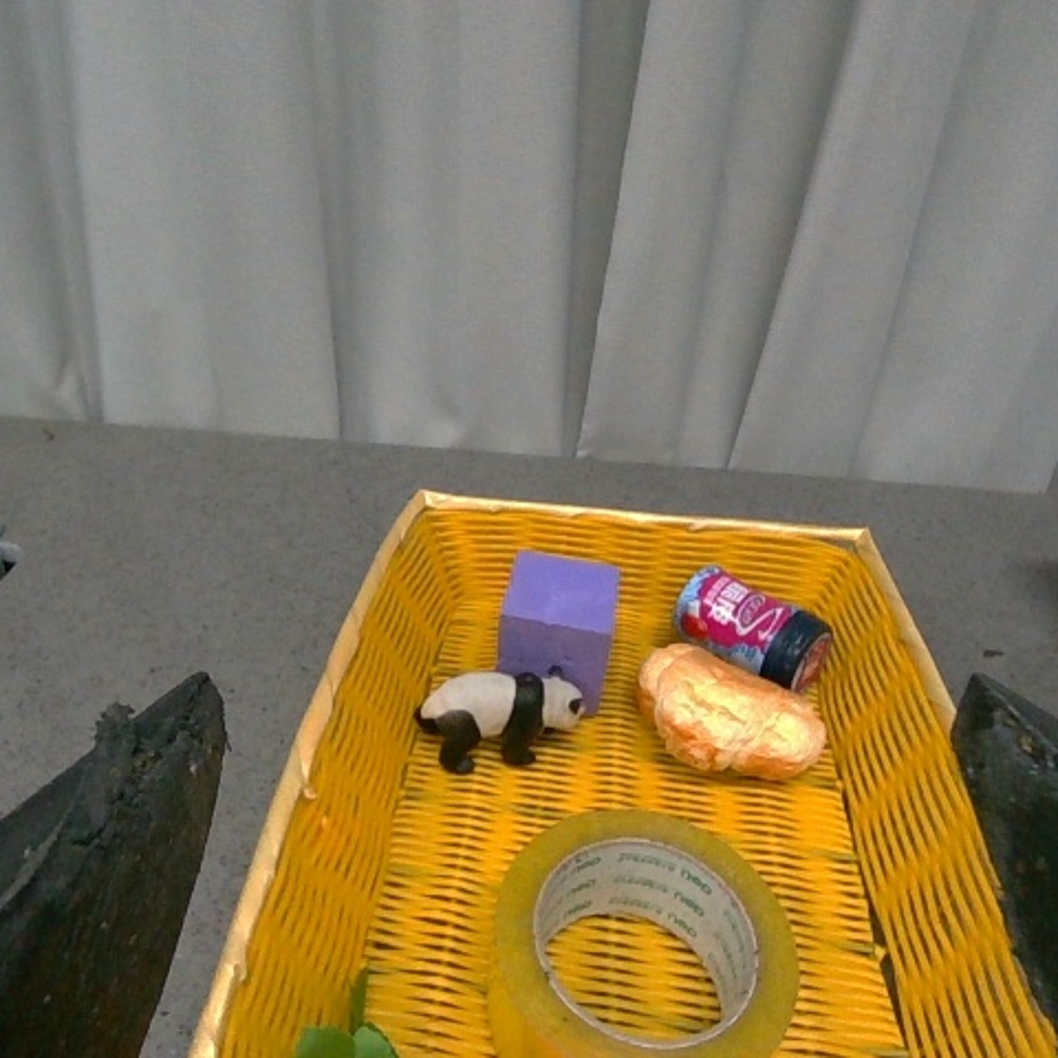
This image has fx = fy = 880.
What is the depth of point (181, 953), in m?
0.366
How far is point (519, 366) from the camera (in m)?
0.699
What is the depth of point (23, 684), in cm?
49.7
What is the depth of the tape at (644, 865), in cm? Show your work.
True size ≈ 11.1 cm
Opposite edges: (497, 934), (792, 934)
Apparent size = 792 - 497 = 295 px
Depth = focal length × true size / apparent size = 880 × 11.1 / 295 = 33.1 cm
